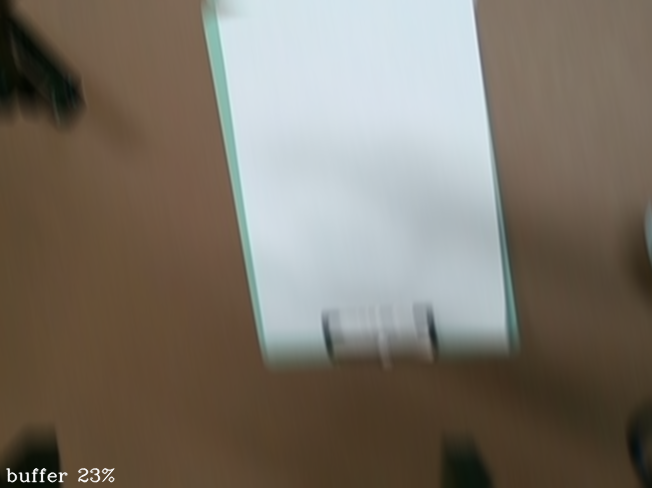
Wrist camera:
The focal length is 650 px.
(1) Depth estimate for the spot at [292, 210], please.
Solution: 55 centimetres
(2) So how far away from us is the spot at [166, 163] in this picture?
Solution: 58 centimetres
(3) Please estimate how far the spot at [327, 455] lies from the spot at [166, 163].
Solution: 30 centimetres
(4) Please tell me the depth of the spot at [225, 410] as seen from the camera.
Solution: 61 centimetres
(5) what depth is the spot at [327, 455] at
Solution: 58 centimetres
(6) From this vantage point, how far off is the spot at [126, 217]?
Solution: 61 centimetres
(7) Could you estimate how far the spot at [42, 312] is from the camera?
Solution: 66 centimetres
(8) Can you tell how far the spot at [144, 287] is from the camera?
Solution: 61 centimetres
